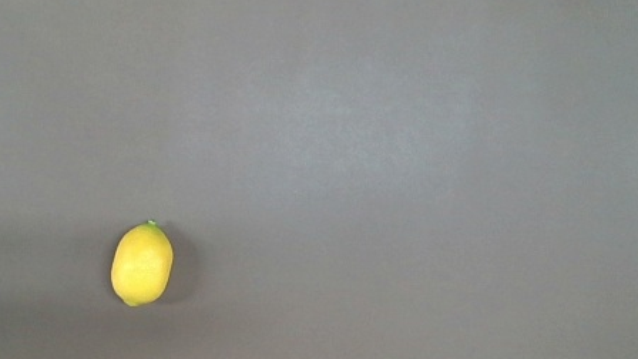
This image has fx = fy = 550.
Taking its longest dimension, the lemon measures about 9 cm.
The breadth of the lemon is about 6 cm.
The lemon has a depth from the camera of 57 cm.
